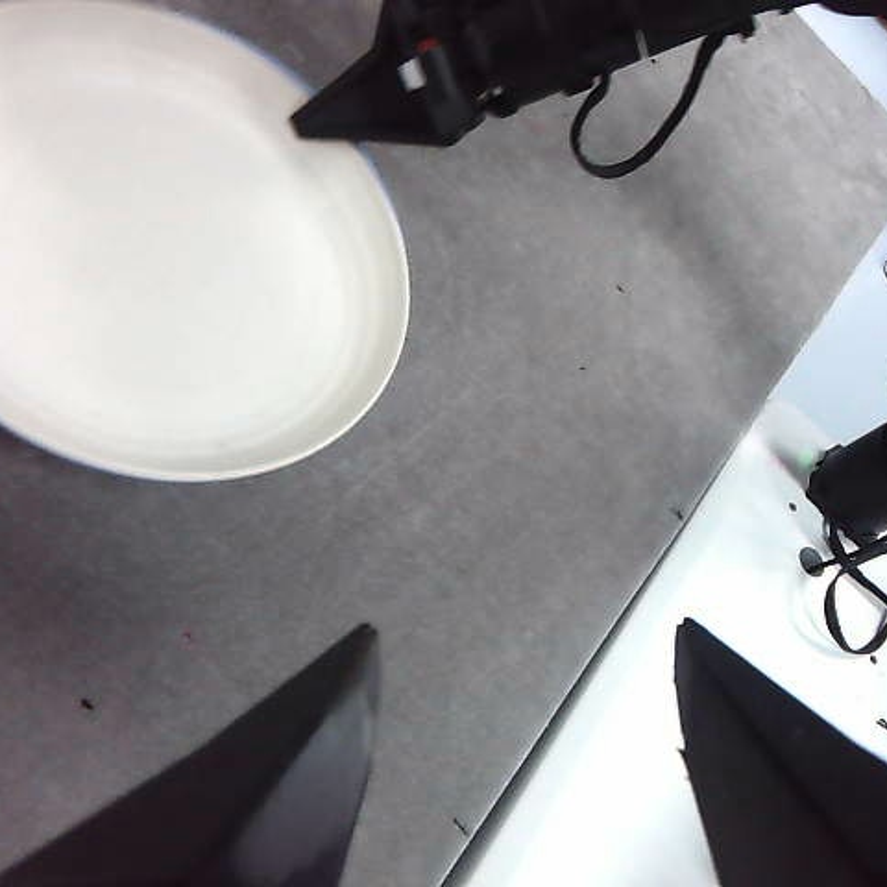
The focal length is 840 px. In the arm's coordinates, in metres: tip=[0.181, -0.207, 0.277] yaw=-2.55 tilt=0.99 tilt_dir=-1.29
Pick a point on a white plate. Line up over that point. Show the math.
White plate: at (169, 281)
Spot straight below the gripper: (249, 853)
Error right in the image ≈ -0.079 m
Error up in the image ≈ 0.216 m
Image right, in the arm's axes = (cos(yaw), sin(yaw)) = (cos(-2.55), sin(-2.55)) = (-0.830, -0.558)
Image up, in the arm's axes = (-sin(yaw), cos(yaw)) = (0.558, -0.830)
Move = error right × image right + error up × image up = -0.079 × (-0.830, -0.558) + 0.216 × (0.558, -0.830) = (0.186, -0.135) m
Goal = tip + move = (0.181, -0.207) + (0.186, -0.135) = (0.367, -0.342) m
Length of the move = √(0.186² + (-0.135)²) = 0.230 m
Lined up already (within 0.02 m)? 0.230 ≥ 0.02, so no
